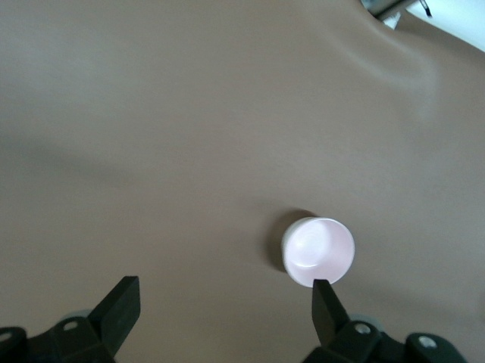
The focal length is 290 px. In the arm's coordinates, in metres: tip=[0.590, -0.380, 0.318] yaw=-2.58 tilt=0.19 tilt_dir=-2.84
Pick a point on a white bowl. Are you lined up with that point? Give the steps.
White bowl: at (317, 245)
Going straight down, the gripper lands at: (202, 197)
Offset right in the image ≈ 0.197 m
Offset up in the image ≈ -0.096 m
Image right, in the arm's axes = (cos(yaw), sin(yaw)) = (cos(-2.58), sin(-2.58)) = (-0.846, -0.533)
Image up, in the arm's axes = (-sin(yaw), cos(yaw)) = (0.533, -0.846)
Move = offset right × image right + offset up × image up = 0.197 × (-0.846, -0.533) + (-0.096) × (0.533, -0.846) = (-0.218, -0.024) m
Target = tip + move = (0.590, -0.380) + (-0.218, -0.024) = (0.372, -0.404) m
Length of the move = √((-0.218)² + (-0.024)²) = 0.219 m
Lined up (within 0.02 m)? 0.219 ≥ 0.02, so no
